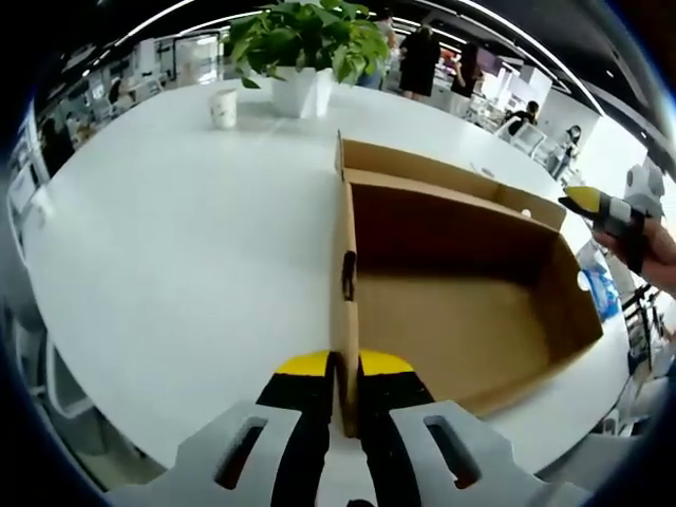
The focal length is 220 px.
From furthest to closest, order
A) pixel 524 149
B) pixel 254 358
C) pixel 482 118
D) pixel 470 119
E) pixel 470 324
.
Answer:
pixel 482 118 > pixel 470 119 > pixel 524 149 > pixel 470 324 > pixel 254 358

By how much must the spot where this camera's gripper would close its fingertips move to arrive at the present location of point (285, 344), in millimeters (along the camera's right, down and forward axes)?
(-46, 23, 39)

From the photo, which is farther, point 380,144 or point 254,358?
point 380,144

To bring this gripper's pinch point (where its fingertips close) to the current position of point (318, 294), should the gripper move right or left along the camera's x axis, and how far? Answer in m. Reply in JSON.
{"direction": "left", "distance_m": 0.022}

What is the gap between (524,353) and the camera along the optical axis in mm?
166

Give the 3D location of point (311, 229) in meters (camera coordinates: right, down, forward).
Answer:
(-0.038, -0.024, 0.240)

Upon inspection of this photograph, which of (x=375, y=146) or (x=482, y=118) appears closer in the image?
(x=375, y=146)

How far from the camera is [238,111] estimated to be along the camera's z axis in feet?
1.49

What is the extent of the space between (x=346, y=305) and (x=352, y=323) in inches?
0.45

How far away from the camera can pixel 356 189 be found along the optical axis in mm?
152

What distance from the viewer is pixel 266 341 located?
0.16 meters

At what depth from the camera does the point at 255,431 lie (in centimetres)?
5.2

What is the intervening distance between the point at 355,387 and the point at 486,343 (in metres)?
0.16

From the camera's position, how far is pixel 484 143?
636 mm

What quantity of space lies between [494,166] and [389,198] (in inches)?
22.17

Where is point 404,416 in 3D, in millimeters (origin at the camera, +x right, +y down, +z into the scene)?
(18, 52, 55)

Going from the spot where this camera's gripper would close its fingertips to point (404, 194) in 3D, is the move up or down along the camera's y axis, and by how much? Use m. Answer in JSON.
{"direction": "up", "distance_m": 0.092}

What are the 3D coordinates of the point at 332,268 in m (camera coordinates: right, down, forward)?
(-0.013, 0.016, 0.212)

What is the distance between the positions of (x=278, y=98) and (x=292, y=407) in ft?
1.79

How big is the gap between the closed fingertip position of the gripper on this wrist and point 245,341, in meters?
0.09

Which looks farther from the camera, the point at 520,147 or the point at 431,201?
the point at 520,147

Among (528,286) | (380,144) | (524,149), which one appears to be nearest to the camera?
(528,286)

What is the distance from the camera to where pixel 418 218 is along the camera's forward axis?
0.17m

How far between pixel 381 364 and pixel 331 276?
0.414 ft

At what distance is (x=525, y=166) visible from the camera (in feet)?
2.10

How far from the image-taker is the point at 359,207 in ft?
0.54

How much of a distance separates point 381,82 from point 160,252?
10.535ft
